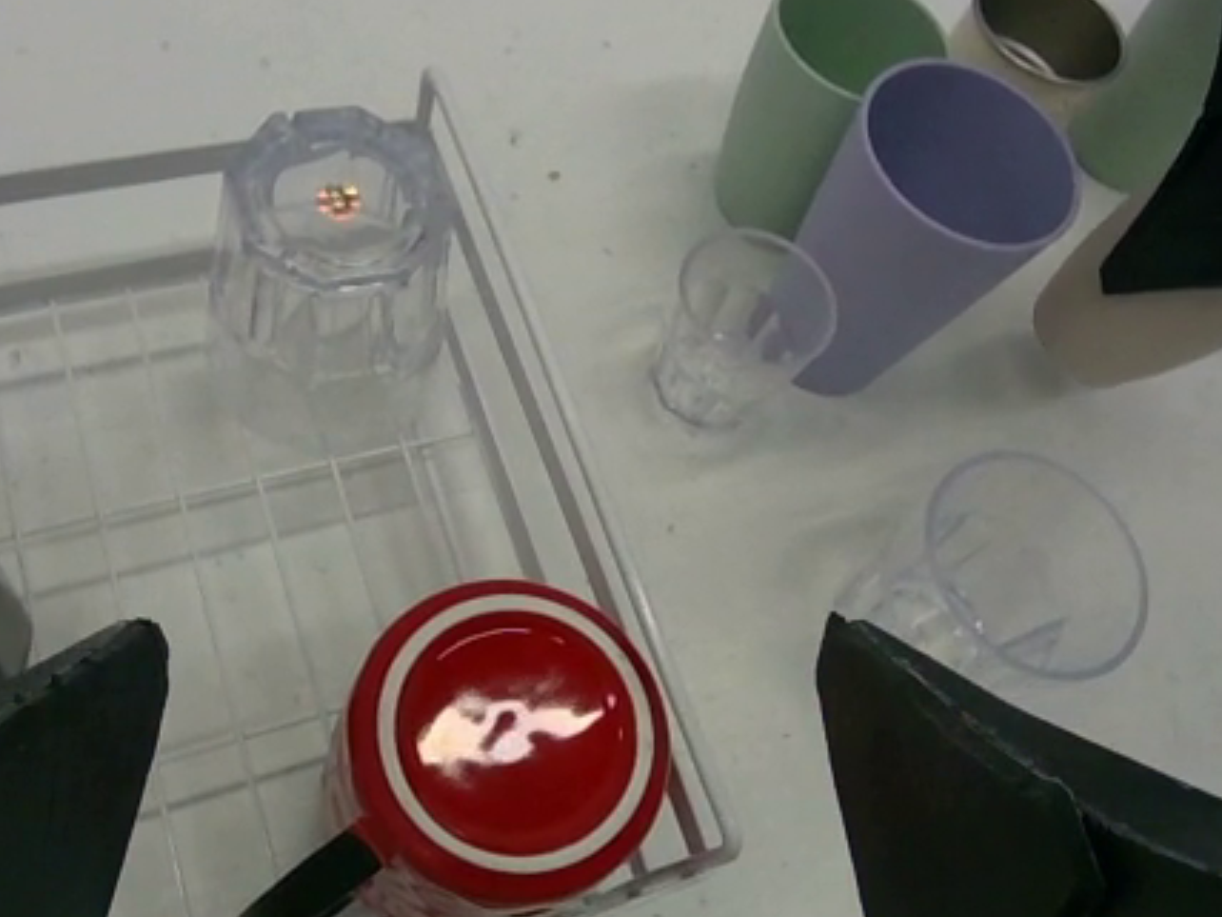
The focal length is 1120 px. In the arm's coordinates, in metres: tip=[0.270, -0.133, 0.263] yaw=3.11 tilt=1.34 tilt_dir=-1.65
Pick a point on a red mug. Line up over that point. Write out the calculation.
Red mug: at (498, 772)
Going straight down, the gripper lands at: (396, 878)
Error right in the picture ≈ 0.022 m
Error up in the picture ≈ 0.023 m
Picture right, in the arm's axes = (cos(yaw), sin(yaw)) = (cos(3.11), sin(3.11)) = (-1.000, 0.032)
Picture up, in the arm's axes = (-sin(yaw), cos(yaw)) = (-0.032, -1.000)
Move = error right · picture right + error up · picture up = 0.022 · (-1.000, 0.032) + 0.023 · (-0.032, -1.000) = (-0.023, -0.022) m
New position = tip + move = (0.270, -0.133) + (-0.023, -0.022) = (0.247, -0.155) m
Distance to move = √((-0.023)² + (-0.022)²) = 0.032 m
Lined up to begin with (within 0.02 m)? 0.032 ≥ 0.02, so no
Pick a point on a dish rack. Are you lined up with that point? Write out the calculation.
Dish rack: at (52, 395)
Going straight down, the gripper lands at: (396, 878)
Error right in the picture ≈ -0.132 m
Error up in the picture ≈ 0.191 m
Picture right, in the arm's axes = (cos(yaw), sin(yaw)) = (cos(3.11), sin(3.11)) = (-1.000, 0.032)
Picture up, in the arm's axes = (-sin(yaw), cos(yaw)) = (-0.032, -1.000)
Move = error right · picture right + error up · picture up = -0.132 · (-1.000, 0.032) + 0.191 · (-0.032, -1.000) = (0.126, -0.195) m
New position = tip + move = (0.270, -0.133) + (0.126, -0.195) = (0.396, -0.328) m
Distance to move = √(0.126² + (-0.195)²) = 0.232 m
Lined up (within 0.02 m)? 0.232 ≥ 0.02, so no
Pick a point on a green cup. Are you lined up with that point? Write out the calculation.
Green cup: at (840, 29)
Going straight down, the gripper lands at: (396, 878)
Error right in the picture ≈ 0.174 m
Error up in the picture ≈ 0.362 m
Picture right, in the arm's axes = (cos(yaw), sin(yaw)) = (cos(3.11), sin(3.11)) = (-1.000, 0.032)
Picture up, in the arm's axes = (-sin(yaw), cos(yaw)) = (-0.032, -1.000)
Move = error right · picture right + error up · picture up = 0.174 · (-1.000, 0.032) + 0.362 · (-0.032, -1.000) = (-0.186, -0.356) m
New position = tip + move = (0.270, -0.133) + (-0.186, -0.356) = (0.084, -0.489) m
Distance to move = √((-0.186)² + (-0.356)²) = 0.402 m
Lined up (within 0.02 m)? 0.402 ≥ 0.02, so no
